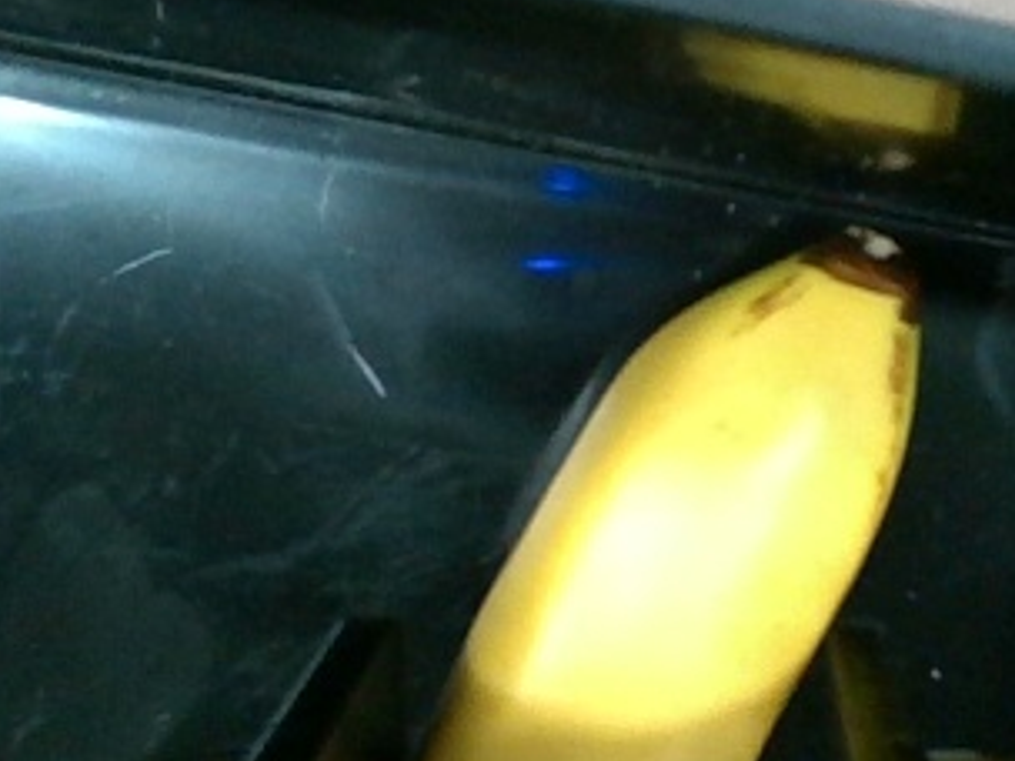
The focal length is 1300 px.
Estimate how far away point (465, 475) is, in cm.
17.2
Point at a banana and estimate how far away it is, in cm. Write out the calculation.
Location: (649, 672)
Edge pixels: (491, 591), (769, 730)
Apparent size = √((769 - 491)² + (730 - 591)²) = 311 px
Real size ≈ 3.6 cm
Distance = focal length · real size / apparent size = 1300 · 3.6 / 311 = 15.0 cm
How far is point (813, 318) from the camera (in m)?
0.148
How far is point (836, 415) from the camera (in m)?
0.145
